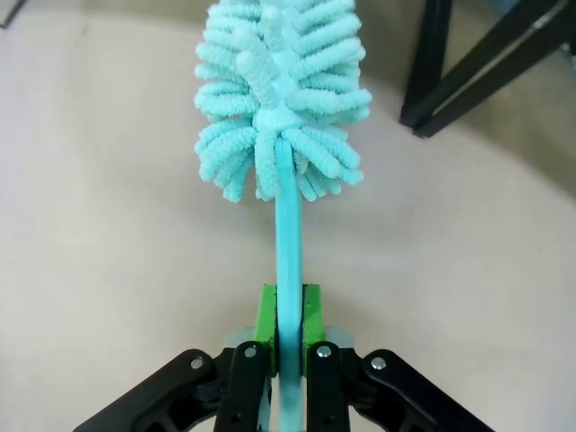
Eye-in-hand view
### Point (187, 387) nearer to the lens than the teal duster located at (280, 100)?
yes

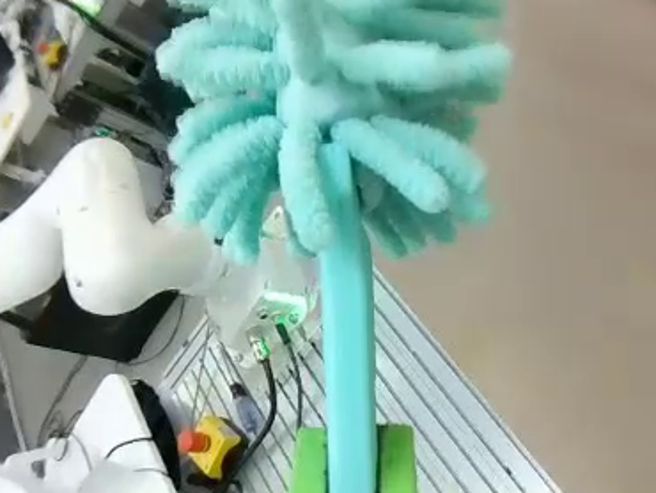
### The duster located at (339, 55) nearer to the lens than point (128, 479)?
yes

